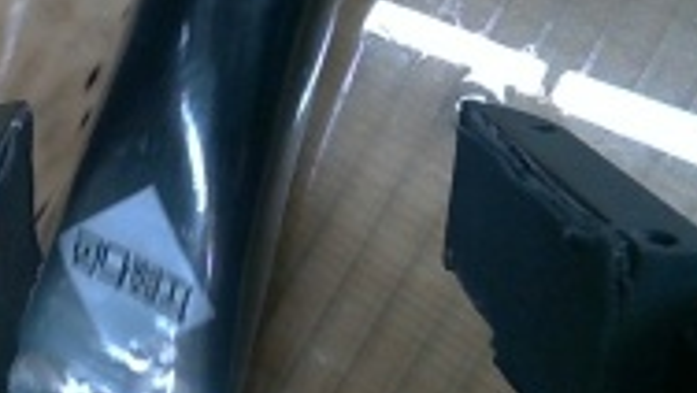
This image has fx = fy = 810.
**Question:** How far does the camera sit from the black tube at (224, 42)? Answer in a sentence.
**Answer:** From where the picture was taken, the black tube at (224, 42) is about 150 millimeters away.

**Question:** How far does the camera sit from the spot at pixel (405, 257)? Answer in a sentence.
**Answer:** From where the picture was taken, the spot at pixel (405, 257) is about 181 millimeters away.

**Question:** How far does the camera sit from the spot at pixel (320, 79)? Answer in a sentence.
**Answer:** From where the picture was taken, the spot at pixel (320, 79) is about 184 millimeters away.

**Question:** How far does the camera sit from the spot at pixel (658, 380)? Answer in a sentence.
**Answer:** From where the picture was taken, the spot at pixel (658, 380) is about 81 millimeters away.

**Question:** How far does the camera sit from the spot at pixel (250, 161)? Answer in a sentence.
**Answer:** From where the picture was taken, the spot at pixel (250, 161) is about 155 millimeters away.

